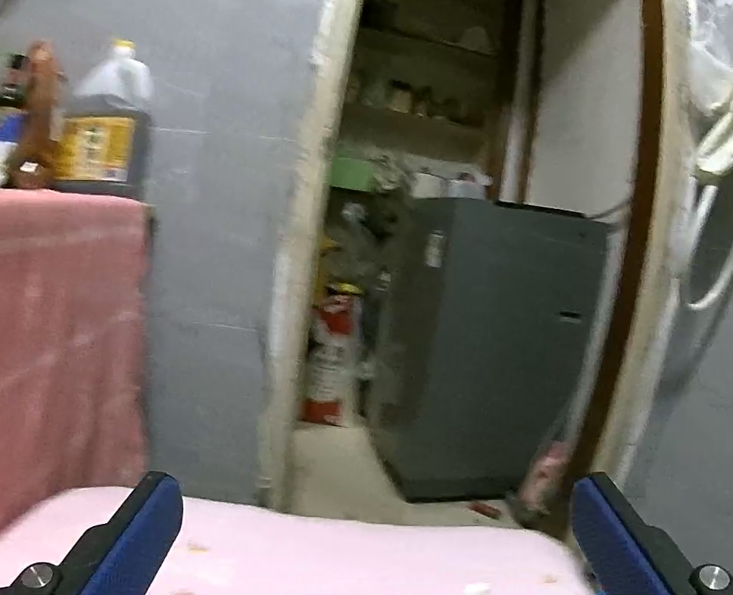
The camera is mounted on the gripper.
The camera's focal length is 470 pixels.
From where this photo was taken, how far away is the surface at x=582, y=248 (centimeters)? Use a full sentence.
The surface at x=582, y=248 has a depth from the camera of 118.2 centimeters.
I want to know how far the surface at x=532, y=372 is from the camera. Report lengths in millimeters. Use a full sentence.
The estimated depth of the surface at x=532, y=372 from the camera is 1202 millimeters.
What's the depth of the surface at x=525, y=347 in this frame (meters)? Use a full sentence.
The surface at x=525, y=347 has a depth from the camera of 1.185 meters.
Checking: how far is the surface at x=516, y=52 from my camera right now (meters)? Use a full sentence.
From the lens, the surface at x=516, y=52 is about 1.845 meters away.
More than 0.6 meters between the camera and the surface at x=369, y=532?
No.
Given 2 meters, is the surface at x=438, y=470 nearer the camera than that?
Yes.
